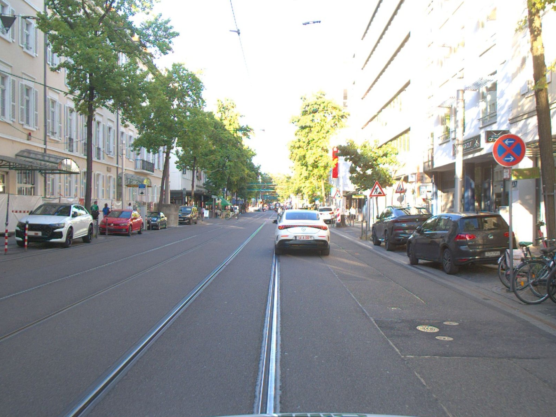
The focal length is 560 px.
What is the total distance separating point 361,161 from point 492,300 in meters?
19.1

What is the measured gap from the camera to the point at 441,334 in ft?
22.9

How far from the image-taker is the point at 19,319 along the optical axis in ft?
25.5

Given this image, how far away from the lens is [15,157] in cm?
3013

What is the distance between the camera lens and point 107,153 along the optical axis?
4607 cm

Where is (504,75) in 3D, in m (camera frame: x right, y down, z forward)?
(9.00, -5.04, 22.09)

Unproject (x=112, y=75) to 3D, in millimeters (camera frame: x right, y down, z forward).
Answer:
(-7855, -6013, 26902)

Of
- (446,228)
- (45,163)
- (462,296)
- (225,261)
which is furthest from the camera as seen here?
(45,163)

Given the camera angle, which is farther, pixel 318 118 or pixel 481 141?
pixel 318 118

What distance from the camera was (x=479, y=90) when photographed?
24702 mm

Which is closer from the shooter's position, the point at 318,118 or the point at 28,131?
the point at 28,131

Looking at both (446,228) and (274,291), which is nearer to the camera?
(274,291)

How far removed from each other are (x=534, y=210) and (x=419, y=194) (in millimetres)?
15436

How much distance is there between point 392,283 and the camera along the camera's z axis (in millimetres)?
11470

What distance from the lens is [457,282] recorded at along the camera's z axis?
1181cm

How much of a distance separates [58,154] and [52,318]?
101 ft

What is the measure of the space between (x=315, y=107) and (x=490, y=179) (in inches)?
1518

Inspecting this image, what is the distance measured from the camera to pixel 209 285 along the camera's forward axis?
11.1 meters

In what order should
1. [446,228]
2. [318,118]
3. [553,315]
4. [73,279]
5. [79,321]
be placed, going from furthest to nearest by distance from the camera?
[318,118], [446,228], [73,279], [553,315], [79,321]

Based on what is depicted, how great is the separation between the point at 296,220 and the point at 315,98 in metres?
48.3

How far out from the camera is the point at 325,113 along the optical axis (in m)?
64.9

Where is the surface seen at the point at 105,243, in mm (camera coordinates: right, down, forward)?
(-7566, 1461, 24778)

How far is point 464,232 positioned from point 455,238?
246 mm
